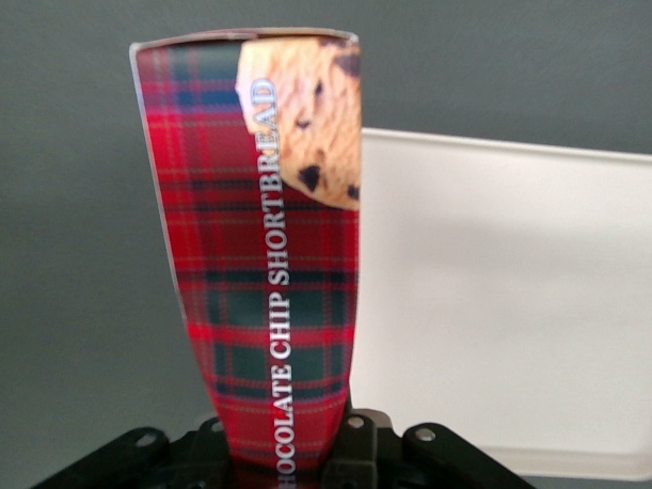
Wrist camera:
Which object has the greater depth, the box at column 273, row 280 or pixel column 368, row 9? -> Pixel column 368, row 9
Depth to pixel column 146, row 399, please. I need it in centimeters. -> 33.4cm
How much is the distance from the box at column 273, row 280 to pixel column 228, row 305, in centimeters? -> 1.2cm
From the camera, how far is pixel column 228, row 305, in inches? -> 3.5in
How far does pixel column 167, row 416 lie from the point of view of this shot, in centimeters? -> 33.9cm
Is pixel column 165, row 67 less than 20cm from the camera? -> Yes
